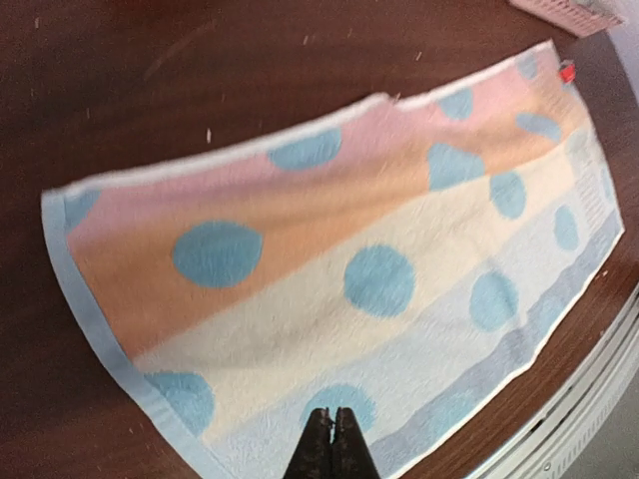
What depth does the camera see the point at 418,257 at?
Options: 7.9 in | 12.4 in
7.9 in
Determine the distance from the point at 179,109 to the point at 312,43.
Options: 0.8 in | 1.7 in | 3.6 in
3.6 in
What distance separates the point at 591,160 from the camera?
Options: 7.3 in | 11.5 in
11.5 in
How do the point at 179,109 and the point at 582,465 compare, which is closer to the camera?
Options: the point at 179,109 | the point at 582,465
the point at 179,109
So how far away from us is the point at 312,43 in this picture?
Options: 7.2 in | 15.3 in
7.2 in
What's the camera depth reading for the point at 316,203?
Options: 7.0 in | 4.1 in | 20.7 in | 12.1 in
7.0 in
How far does the point at 617,270 lie from the point of view of this shot?
Options: 26.3 in | 57.2 in | 124.3 in | 12.1 in
12.1 in
What is the true 3D distance from the point at 582,465 to the point at 418,257?
Options: 15.2 in | 7.0 in
15.2 in
